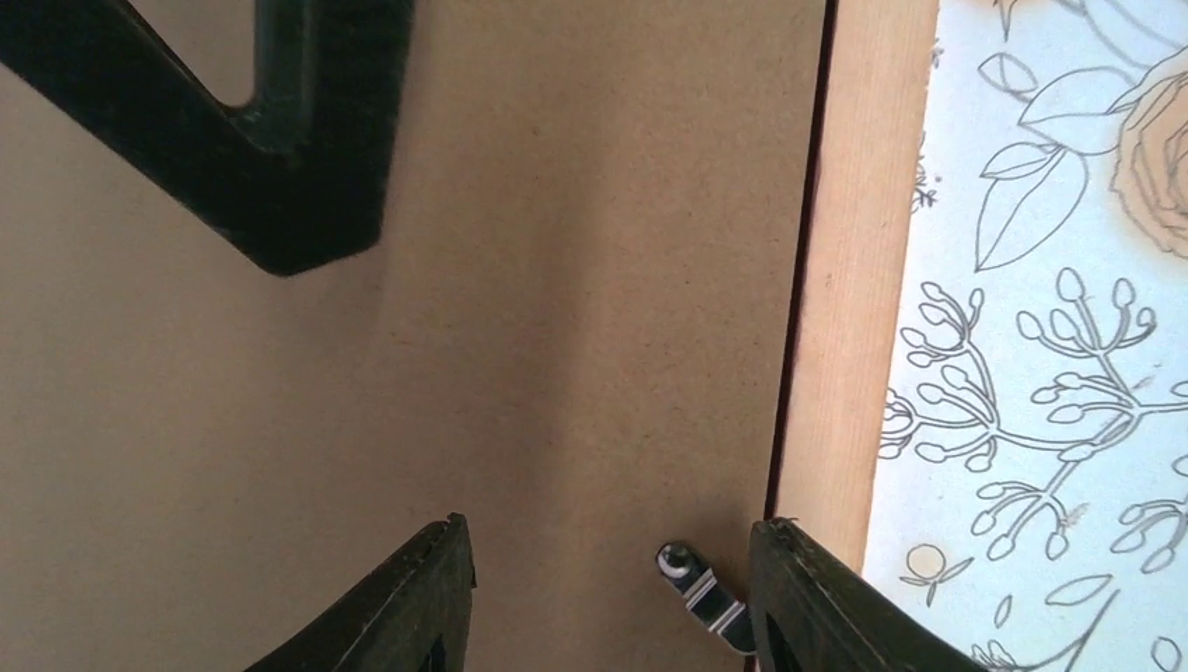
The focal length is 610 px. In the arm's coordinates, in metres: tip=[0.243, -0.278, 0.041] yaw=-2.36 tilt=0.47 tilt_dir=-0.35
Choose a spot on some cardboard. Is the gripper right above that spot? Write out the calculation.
Cardboard: pixel (513, 374)
Spot straight below the gripper: (633, 511)
Offset right in the picture ~ -0.025 m
Offset up in the picture ~ 0.026 m
Picture right, in the arm's axes = (cos(yaw), sin(yaw)) = (cos(-2.36), sin(-2.36)) = (-0.710, -0.704)
Picture up, in the arm's axes = (-sin(yaw), cos(yaw)) = (0.704, -0.710)
Move = offset right * picture right + offset up * picture up = -0.025 * (-0.710, -0.704) + 0.026 * (0.704, -0.710) = (0.036, -0.001) m
Goal = tip + move = (0.243, -0.278) + (0.036, -0.001) = (0.279, -0.279) m
Length of the move = sqrt(0.036**2 + (-0.001)**2) = 0.036 m
Lined up (within 0.02 m)? 0.036 >= 0.02, so no
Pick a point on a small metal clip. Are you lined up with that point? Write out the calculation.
Small metal clip: pixel (723, 615)
Spot straight below the gripper: (633, 511)
Offset right in the picture ~ 0.018 m
Offset up in the picture ~ -0.016 m
Picture right, in the arm's axes = (cos(yaw), sin(yaw)) = (cos(-2.36), sin(-2.36)) = (-0.710, -0.704)
Picture up, in the arm's axes = (-sin(yaw), cos(yaw)) = (0.704, -0.710)
Move = offset right * picture right + offset up * picture up = 0.018 * (-0.710, -0.704) + (-0.016) * (0.704, -0.710) = (-0.024, -0.001) m
Goal = tip + move = (0.243, -0.278) + (-0.024, -0.001) = (0.219, -0.279) m
Length of the move = sqrt((-0.024)**2 + (-0.001)**2) = 0.024 m
Lined up (within 0.02 m)? 0.024 >= 0.02, so no
